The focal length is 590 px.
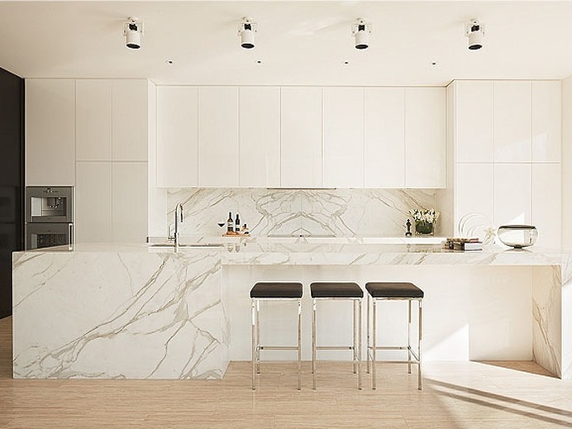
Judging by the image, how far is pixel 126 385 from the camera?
3.91 metres

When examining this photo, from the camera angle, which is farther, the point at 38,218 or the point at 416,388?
the point at 38,218

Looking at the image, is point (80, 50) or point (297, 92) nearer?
point (80, 50)

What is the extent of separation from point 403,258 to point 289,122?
121 inches

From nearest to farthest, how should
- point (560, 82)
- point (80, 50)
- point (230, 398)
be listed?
point (230, 398)
point (80, 50)
point (560, 82)

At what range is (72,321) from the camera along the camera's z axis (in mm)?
4065

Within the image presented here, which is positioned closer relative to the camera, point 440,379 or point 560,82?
point 440,379

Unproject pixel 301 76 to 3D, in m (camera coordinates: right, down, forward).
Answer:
(0.16, -1.43, 6.08)

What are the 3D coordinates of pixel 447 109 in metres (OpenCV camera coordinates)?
(1.79, -1.16, 6.47)

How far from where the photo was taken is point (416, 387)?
12.5ft

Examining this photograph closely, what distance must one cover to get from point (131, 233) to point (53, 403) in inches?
114

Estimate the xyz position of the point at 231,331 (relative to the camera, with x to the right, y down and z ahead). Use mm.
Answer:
(-406, 868, 4351)

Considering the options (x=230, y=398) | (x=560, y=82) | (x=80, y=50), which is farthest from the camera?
(x=560, y=82)

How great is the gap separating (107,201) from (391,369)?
3581 millimetres

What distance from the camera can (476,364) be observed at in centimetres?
428

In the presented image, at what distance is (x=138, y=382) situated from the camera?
398 cm

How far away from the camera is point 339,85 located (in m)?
6.47

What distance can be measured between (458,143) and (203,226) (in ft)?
10.0

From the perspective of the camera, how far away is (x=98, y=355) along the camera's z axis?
406 centimetres

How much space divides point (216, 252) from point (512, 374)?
222cm

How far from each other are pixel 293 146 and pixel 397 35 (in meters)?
2.10

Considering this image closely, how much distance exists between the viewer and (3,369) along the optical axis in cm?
427

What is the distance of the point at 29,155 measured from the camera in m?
6.30
